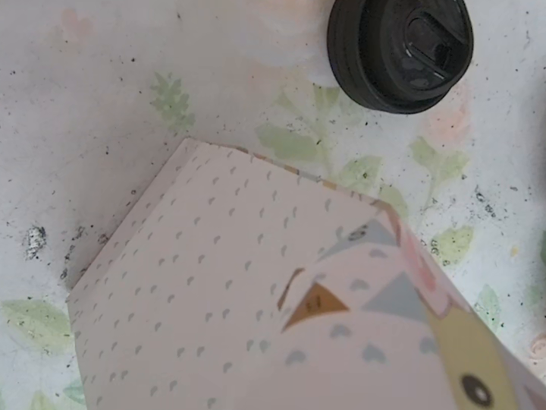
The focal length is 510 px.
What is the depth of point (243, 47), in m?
0.309
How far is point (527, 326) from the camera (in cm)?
43.3
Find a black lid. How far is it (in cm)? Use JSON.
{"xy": [400, 28], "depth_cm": 30.3}
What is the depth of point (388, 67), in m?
0.302
